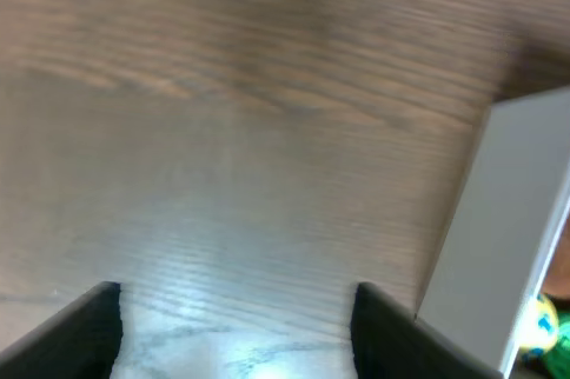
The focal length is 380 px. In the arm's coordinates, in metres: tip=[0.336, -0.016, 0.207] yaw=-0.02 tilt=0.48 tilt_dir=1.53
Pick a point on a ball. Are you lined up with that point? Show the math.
Ball: pixel (539, 321)
Where the gripper would land: (225, 214)
Error right in the image: about 0.209 m
Error up in the image: about -0.064 m
Image right, in the arm's axes = (cos(yaw), sin(yaw)) = (cos(-0.02), sin(-0.02)) = (1.000, -0.020)
Image up, in the arm's axes = (-sin(yaw), cos(yaw)) = (0.020, 1.000)
Move = error right * image right + error up * image up = 0.209 * (1.000, -0.020) + (-0.064) * (0.020, 1.000) = (0.208, -0.068) m
Goal = tip + move = (0.336, -0.016) + (0.208, -0.068) = (0.544, -0.084) m
Length of the move = sqrt(0.208^2 + (-0.068)^2) = 0.219 m
Lined up (within 0.02 m)? 0.219 >= 0.02, so no
